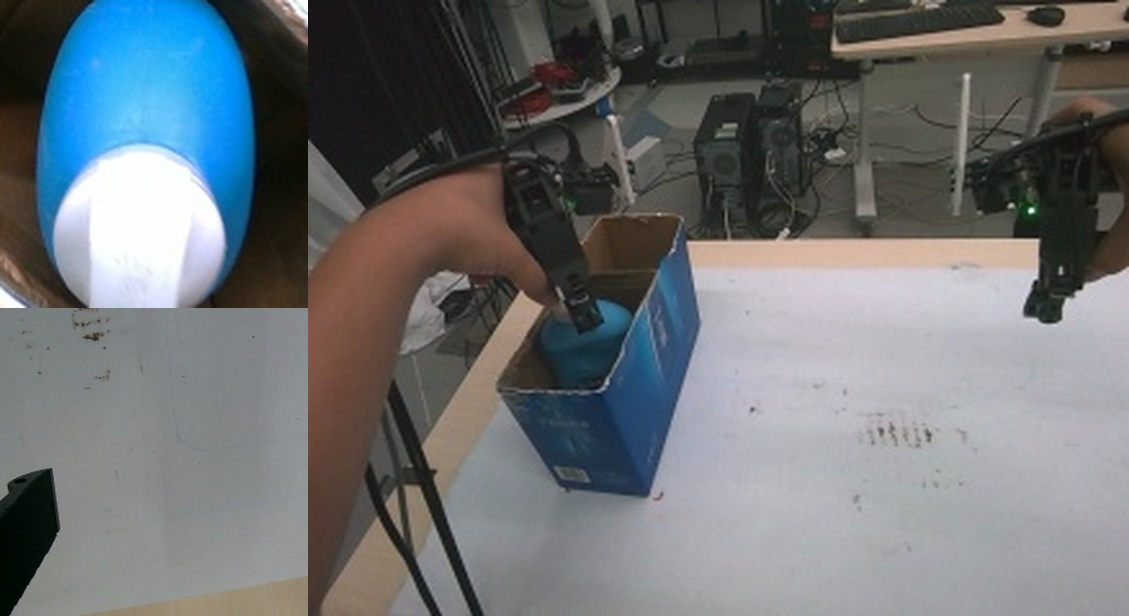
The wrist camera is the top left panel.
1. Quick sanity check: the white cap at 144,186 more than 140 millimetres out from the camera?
No.
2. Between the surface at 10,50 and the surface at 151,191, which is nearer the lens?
Of the surface at 151,191 and the surface at 10,50, nearest the camera position is the surface at 151,191.
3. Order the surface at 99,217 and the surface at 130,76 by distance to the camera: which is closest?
In the comparison between the surface at 99,217 and the surface at 130,76, the closer to the camera is the surface at 99,217.
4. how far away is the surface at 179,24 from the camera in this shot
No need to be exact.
Relative to the camera, the surface at 179,24 sits at a depth of 121 millimetres.
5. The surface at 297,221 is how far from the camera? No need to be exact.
The camera is separated from the surface at 297,221 by 217 millimetres.
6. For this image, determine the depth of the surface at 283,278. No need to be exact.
Along the camera's viewing axis, the surface at 283,278 is 195 millimetres out.
